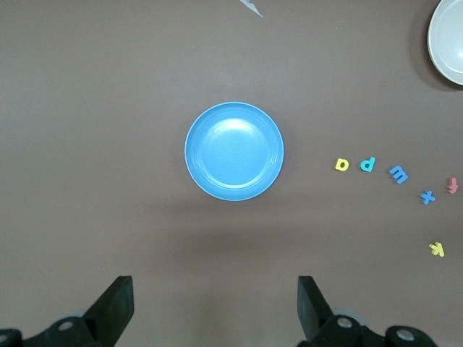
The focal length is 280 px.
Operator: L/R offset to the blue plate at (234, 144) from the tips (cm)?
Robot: Right by 1.0 cm.
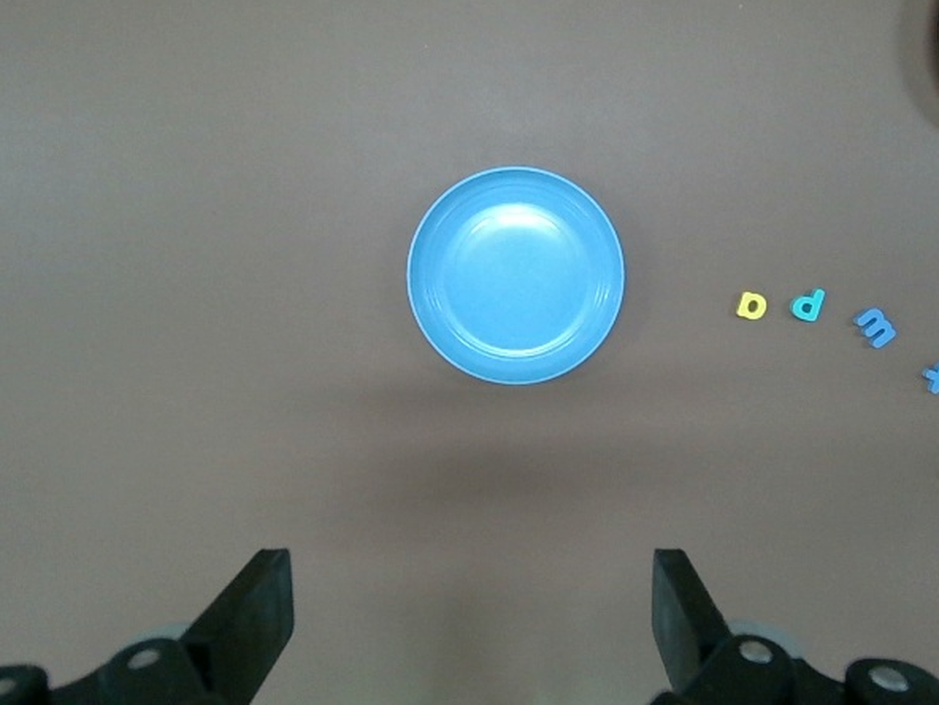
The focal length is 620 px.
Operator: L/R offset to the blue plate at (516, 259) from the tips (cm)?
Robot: Right by 1.3 cm.
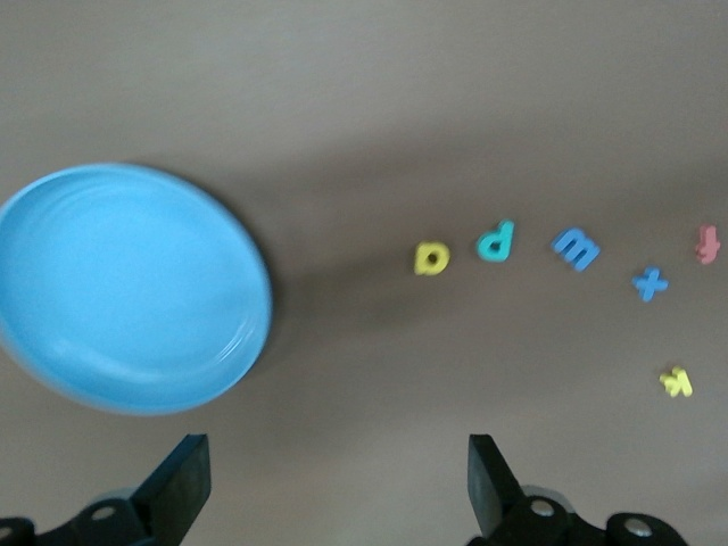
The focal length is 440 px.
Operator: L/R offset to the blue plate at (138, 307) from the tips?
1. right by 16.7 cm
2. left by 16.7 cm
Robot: 2. left by 16.7 cm
